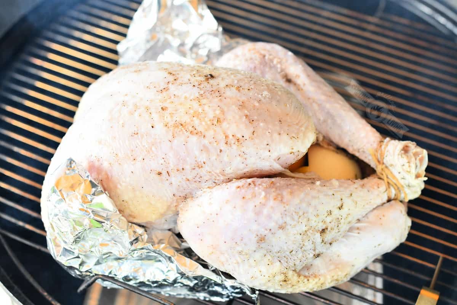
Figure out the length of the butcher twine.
6.0 cm
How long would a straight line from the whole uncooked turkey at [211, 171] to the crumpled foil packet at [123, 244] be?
12.3 cm
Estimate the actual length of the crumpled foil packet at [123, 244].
23.3 cm
